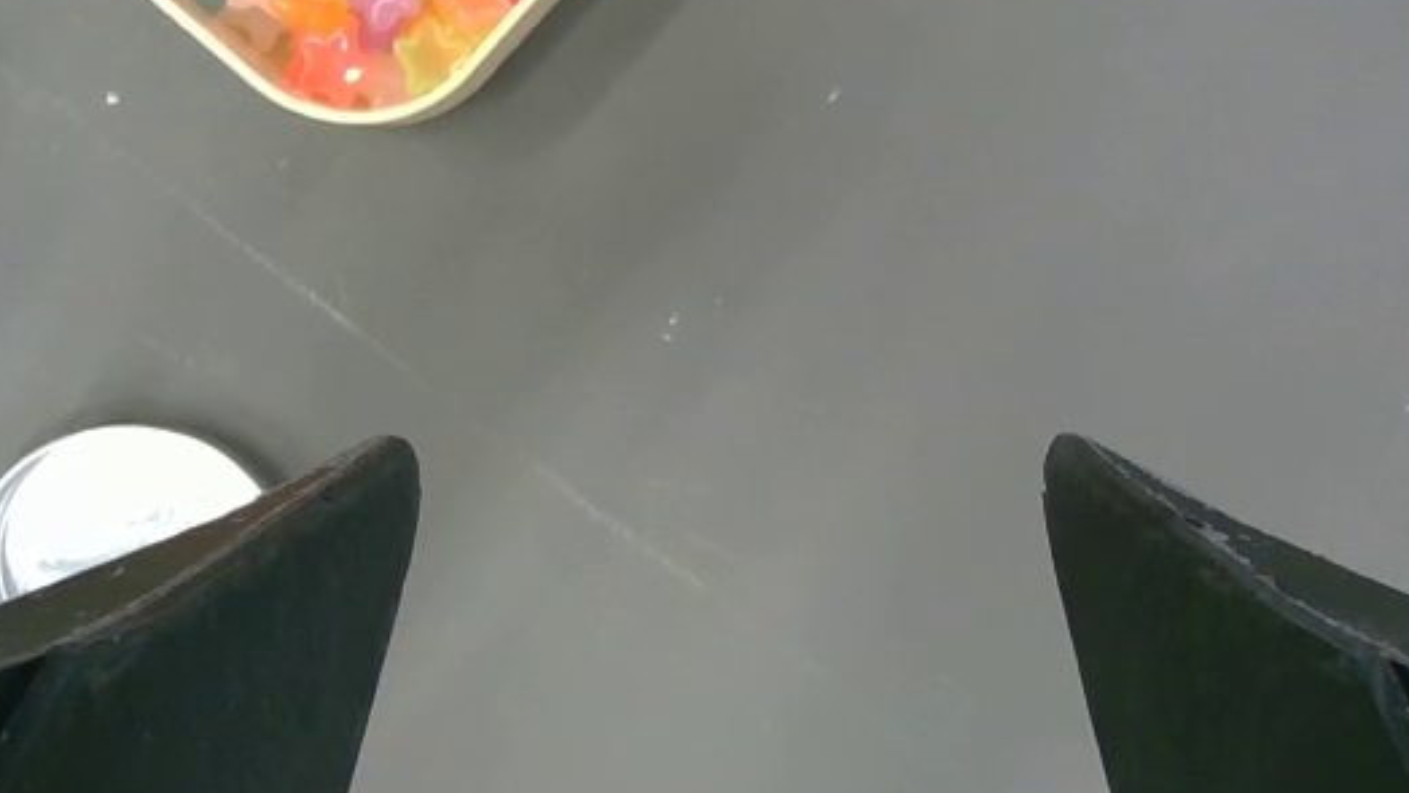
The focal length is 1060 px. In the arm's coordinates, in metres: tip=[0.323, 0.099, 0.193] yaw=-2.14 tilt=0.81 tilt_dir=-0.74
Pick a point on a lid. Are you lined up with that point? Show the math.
Lid: pixel (106, 493)
Going straight down, the gripper lands at: (639, 337)
Error right in the picture ≈ -0.153 m
Error up in the picture ≈ -0.043 m
Picture right, in the arm's axes = (cos(yaw), sin(yaw)) = (cos(-2.14), sin(-2.14)) = (-0.539, -0.842)
Picture up, in the arm's axes = (-sin(yaw), cos(yaw)) = (0.842, -0.539)
Move = error right · picture right + error up · picture up = -0.153 · (-0.539, -0.842) + (-0.043) · (0.842, -0.539) = (0.046, 0.152) m
New position = tip + move = (0.323, 0.099) + (0.046, 0.152) = (0.369, 0.251) m
Length of the move = √(0.046² + 0.152²) = 0.159 m
Lined up (within 0.02 m)? 0.159 ≥ 0.02, so no
